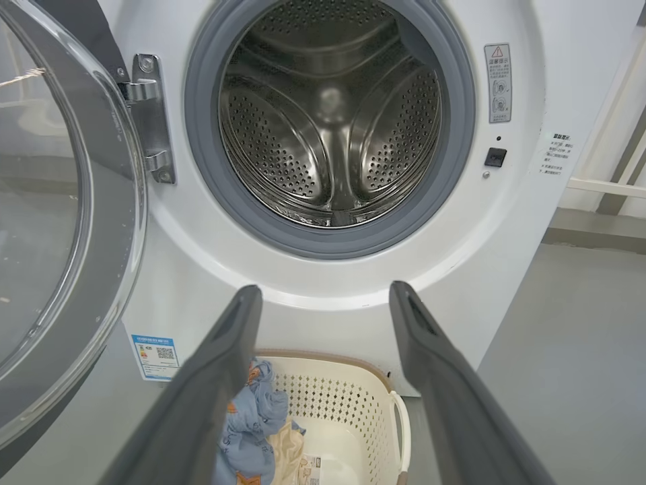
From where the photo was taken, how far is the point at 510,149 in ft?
1.231

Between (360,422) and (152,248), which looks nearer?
(152,248)

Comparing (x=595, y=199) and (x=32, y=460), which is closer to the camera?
(x=32, y=460)

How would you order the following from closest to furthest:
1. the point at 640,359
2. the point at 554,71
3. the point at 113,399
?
the point at 554,71, the point at 113,399, the point at 640,359

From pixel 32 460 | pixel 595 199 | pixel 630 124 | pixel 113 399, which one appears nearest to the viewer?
pixel 32 460

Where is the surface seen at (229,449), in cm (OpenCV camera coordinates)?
(-10.6, 23.4, 37.8)

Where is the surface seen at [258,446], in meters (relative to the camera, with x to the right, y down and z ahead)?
(-0.079, 0.253, 0.415)

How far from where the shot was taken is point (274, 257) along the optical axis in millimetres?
454

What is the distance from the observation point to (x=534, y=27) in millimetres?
299

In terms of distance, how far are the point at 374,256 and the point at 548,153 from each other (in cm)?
23.9

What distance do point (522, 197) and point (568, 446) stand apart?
457 millimetres

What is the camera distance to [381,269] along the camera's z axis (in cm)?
45.9

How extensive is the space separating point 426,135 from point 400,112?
0.041 meters

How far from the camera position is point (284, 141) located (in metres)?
0.413

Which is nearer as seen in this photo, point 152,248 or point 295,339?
point 152,248

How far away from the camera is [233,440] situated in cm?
38.4

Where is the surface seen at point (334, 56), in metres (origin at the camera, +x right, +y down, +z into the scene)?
(0.012, -0.204, 0.356)

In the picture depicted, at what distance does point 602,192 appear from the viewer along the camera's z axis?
1299 millimetres

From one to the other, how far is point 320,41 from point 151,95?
18.3 cm

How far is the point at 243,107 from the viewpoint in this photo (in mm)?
374

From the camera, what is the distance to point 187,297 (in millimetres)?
463

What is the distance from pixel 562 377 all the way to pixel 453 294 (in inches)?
16.76

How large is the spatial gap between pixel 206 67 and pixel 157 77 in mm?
52
